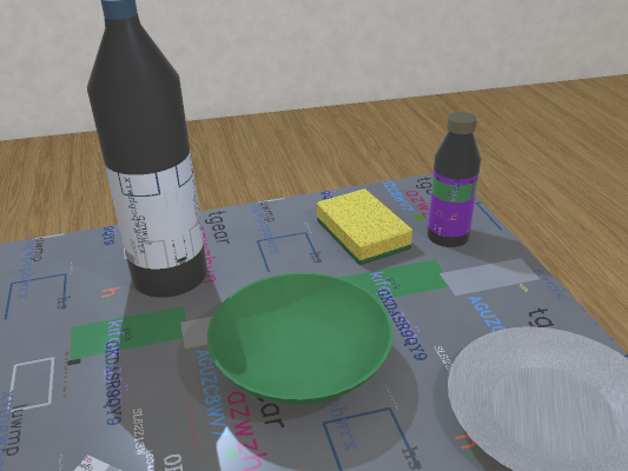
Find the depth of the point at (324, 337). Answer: 649 mm
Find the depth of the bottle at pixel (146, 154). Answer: 615 mm
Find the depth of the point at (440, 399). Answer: 586 mm
